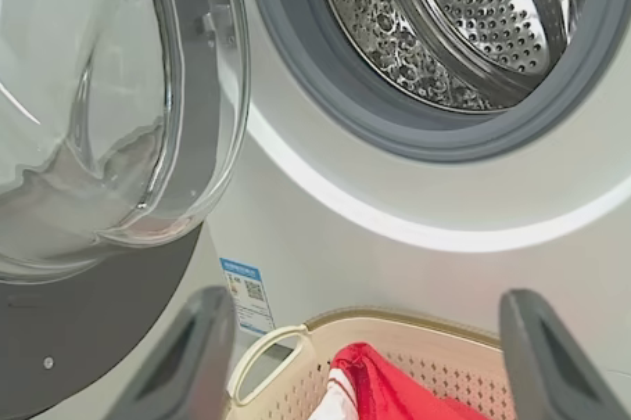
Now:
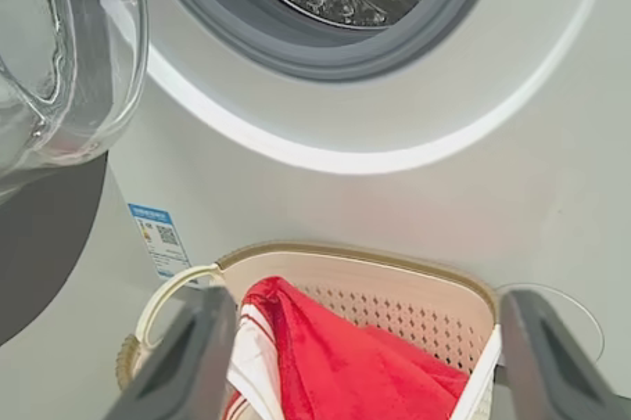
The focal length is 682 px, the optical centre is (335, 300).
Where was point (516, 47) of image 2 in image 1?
[621, 145]
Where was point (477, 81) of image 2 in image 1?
[578, 173]
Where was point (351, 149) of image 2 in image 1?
[445, 226]
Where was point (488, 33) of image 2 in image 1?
[594, 130]
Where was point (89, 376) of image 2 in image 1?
out of view
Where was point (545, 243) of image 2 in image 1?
out of view
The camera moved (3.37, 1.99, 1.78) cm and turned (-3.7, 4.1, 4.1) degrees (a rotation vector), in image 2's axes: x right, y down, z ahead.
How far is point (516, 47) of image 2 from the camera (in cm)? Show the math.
Same point in image 1: (621, 145)
Lens distortion: small
Corrected for the turn = (621, 145) rotated by (3.7, -4.1, -4.1) degrees = (557, 84)
Parallax in x = 557 - 516 = 41 px
Pixels from centre = 557 - 335 = 222 px
Depth = (focal length * move right - pixels from centre * move ahead) / parallax = (682 * 3.37 - 222 * 1.78) / 41 = (2298.34 - 395.16) / 41 = 1903.18 / 41 = 46.4 cm
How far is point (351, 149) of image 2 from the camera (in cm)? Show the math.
Same point in image 1: (445, 226)
Lens distortion: small
Corrected for the turn = (445, 226) rotated by (3.7, -4.1, -4.1) degrees = (389, 176)
Parallax in x = 389 - 351 = 38 px
Pixels from centre = 389 - 335 = 54 px
Depth = (focal length * move right - pixels from centre * move ahead) / parallax = (682 * 3.37 - 54 * 1.78) / 38 = (2298.34 - 96.12) / 38 = 2202.22 / 38 = 58.0 cm
